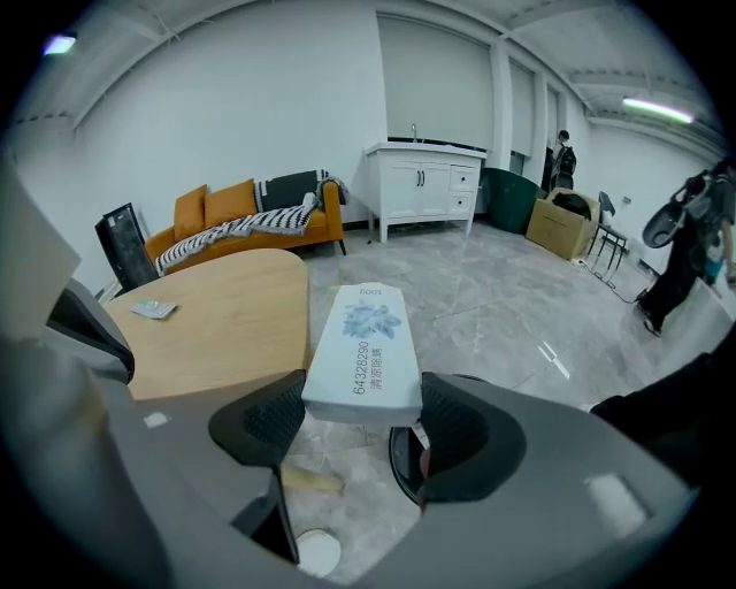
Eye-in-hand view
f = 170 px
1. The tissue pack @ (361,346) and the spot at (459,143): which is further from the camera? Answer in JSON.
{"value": "spot at (459,143)"}
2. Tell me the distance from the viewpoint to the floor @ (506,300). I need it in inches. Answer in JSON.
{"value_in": 31.9}
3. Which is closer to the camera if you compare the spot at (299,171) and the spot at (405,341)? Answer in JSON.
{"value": "spot at (405,341)"}
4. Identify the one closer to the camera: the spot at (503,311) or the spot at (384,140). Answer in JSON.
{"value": "spot at (503,311)"}
